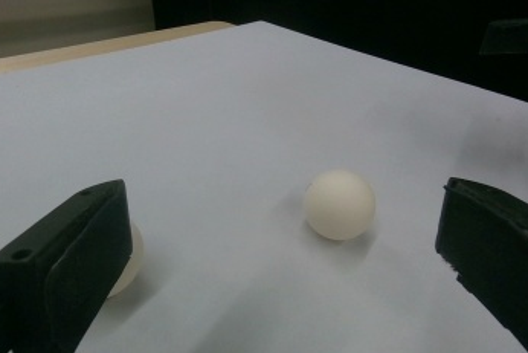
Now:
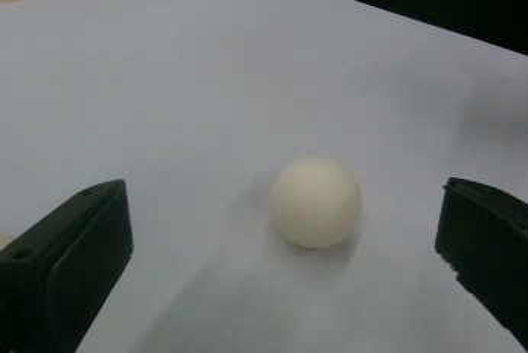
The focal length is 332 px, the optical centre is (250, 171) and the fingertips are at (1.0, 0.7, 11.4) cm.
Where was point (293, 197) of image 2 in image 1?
[323, 198]
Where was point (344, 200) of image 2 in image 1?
[362, 201]
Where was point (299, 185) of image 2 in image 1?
[328, 189]
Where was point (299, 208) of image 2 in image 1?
[328, 206]
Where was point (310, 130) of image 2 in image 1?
[332, 156]
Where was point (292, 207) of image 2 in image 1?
[323, 205]
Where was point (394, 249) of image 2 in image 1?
[403, 247]
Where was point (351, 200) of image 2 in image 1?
[369, 203]
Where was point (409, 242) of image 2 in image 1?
[416, 241]
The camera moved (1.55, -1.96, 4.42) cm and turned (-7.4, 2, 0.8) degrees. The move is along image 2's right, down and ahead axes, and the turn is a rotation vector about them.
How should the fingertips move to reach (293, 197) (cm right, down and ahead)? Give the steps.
Match in image 1: (323, 198)
Lens distortion: small
Corrected for the turn = (323, 198) rotated by (7.4, -2, -0.8) degrees = (311, 154)
Parallax in y = 154 - 197 = -43 px
Pixels from centre = 154 - 171 = -17 px
Depth = (focal length * move down - pixels from centre * move ahead) / parallax = (332 * (-1.96) - (-17) * 4.42) / (-43) = (-650.72 - (-75.14)) / (-43) = -575.58 / (-43) = 13.4 cm
Right of the camera = (x - centre x) * depth / focal length = (293 - 250) * 13.4 / 332 = 1.7 cm
Down from the camera = (y - centre y) * depth / focal length = (197 - 171) * 13.4 / 332 = 1.0 cm
From the fingertips = (right, down, depth) - fingertips = (1.7, 1.0, 13.4) - (1.0, 0.7, 11.4) = (0.7, 0.3, 2.0) cm
If I closed now, would that point be between the fingertips? no
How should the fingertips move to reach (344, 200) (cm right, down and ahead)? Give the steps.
Match in image 1: (362, 201)
Lens distortion: small
Corrected for the turn = (362, 201) rotated by (7.4, -2, -0.8) degrees = (349, 156)
Parallax in y = 156 - 200 = -44 px
Pixels from centre = 156 - 171 = -15 px
Depth = (focal length * move down - pixels from centre * move ahead) / parallax = (332 * (-1.96) - (-15) * 4.42) / (-44) = (-650.72 - (-66.3)) / (-44) = -584.42 / (-44) = 13.3 cm
Right of the camera = (x - centre x) * depth / focal length = (344 - 250) * 13.3 / 332 = 3.8 cm
Down from the camera = (y - centre y) * depth / focal length = (200 - 171) * 13.3 / 332 = 1.2 cm
From the fingertips = (right, down, depth) - fingertips = (3.8, 1.2, 13.3) - (1.0, 0.7, 11.4) = (2.8, 0.5, 1.9) cm
If I closed now, would that point be between the fingertips? no
